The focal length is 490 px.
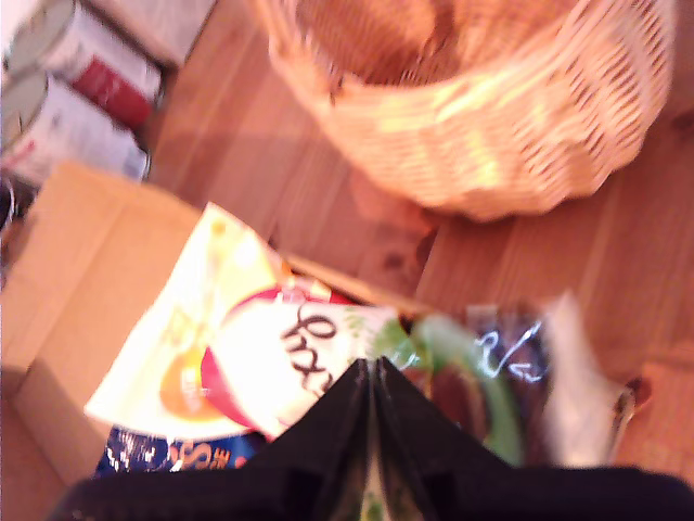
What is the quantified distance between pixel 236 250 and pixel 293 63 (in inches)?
4.12

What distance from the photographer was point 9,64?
0.477 metres

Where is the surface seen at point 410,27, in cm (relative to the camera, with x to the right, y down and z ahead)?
(4.2, -17.9, 36.9)

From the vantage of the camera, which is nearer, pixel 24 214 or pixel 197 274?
pixel 197 274

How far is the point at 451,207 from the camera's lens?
0.296 metres

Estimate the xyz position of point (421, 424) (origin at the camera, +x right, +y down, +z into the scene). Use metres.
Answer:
(0.013, 0.030, 0.093)

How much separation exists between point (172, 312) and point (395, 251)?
0.496ft

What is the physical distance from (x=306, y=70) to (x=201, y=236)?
0.104 meters

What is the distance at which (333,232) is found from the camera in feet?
1.216

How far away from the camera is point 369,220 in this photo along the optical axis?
1.181ft

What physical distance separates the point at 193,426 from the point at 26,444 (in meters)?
0.188

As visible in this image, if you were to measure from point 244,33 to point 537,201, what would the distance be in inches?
15.75

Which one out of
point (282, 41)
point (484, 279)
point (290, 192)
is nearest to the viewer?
point (282, 41)

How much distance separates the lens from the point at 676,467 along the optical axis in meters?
0.227

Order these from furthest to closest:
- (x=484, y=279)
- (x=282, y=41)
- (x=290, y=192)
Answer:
(x=290, y=192), (x=484, y=279), (x=282, y=41)

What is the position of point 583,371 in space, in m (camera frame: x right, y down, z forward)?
(0.119, 0.055, 0.256)

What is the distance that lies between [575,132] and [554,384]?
0.124 meters

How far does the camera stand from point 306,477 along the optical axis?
0.065 metres

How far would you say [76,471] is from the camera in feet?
1.068

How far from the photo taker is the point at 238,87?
494 mm

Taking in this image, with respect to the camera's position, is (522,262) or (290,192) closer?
(522,262)

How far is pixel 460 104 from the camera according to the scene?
8.27 inches

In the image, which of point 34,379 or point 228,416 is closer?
point 228,416
